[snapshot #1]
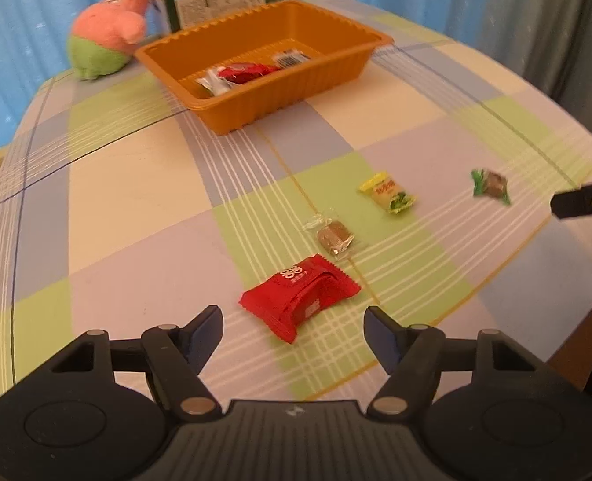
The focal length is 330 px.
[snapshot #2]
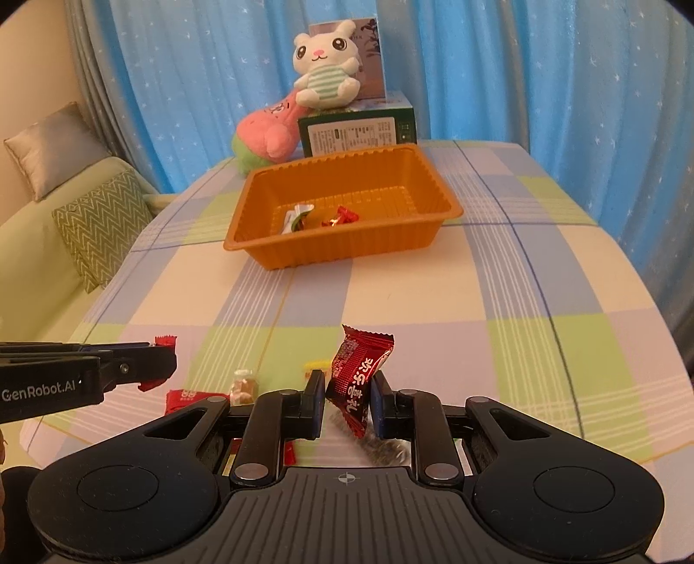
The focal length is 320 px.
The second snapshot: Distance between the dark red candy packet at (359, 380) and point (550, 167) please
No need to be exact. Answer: 92 cm
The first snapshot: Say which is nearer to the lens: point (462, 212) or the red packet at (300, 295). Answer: I'd say the red packet at (300, 295).
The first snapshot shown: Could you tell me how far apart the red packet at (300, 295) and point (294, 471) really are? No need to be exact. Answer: Around 15 cm.
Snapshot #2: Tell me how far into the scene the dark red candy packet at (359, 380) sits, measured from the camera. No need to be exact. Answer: Maybe 13 cm.
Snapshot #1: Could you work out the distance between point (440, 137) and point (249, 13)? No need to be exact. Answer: My estimate is 33 cm.
